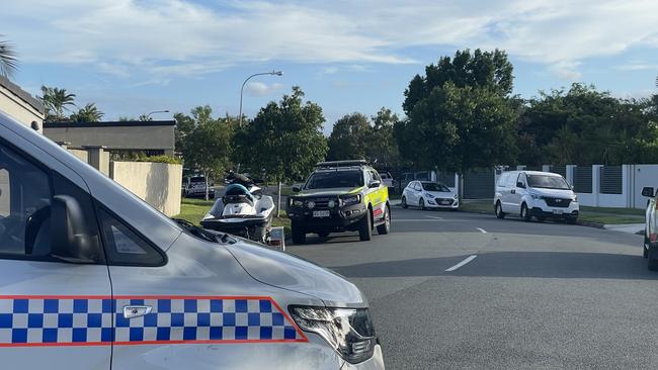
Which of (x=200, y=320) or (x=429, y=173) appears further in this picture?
(x=429, y=173)

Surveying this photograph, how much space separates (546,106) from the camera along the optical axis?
5106cm

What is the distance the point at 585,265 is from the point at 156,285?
1107cm

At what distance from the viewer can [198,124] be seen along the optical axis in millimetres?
41531

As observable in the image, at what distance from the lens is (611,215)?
27.5m

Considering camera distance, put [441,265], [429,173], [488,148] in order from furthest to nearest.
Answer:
[429,173]
[488,148]
[441,265]

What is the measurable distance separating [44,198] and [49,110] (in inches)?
2459

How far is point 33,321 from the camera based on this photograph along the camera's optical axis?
8.49 ft

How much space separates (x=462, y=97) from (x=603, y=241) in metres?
20.3

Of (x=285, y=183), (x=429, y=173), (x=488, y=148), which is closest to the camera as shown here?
(x=285, y=183)

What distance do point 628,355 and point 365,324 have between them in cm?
422

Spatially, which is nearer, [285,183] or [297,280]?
[297,280]

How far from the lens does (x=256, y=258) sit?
3076 mm

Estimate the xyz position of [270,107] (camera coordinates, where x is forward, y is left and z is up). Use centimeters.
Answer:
(2414, 207, 276)

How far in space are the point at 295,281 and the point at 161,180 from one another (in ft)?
63.7

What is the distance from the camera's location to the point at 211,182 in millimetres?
48531

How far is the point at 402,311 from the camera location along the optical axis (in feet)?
26.9

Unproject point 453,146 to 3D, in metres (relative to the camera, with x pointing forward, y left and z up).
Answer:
(35.69, -6.53, 2.05)

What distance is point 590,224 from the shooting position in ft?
81.9

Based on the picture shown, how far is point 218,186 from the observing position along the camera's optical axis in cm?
6925

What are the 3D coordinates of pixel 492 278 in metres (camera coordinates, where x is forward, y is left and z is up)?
(10.71, -2.59, -1.48)

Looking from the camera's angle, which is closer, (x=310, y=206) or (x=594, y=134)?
(x=310, y=206)

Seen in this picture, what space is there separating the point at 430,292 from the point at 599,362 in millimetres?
3474
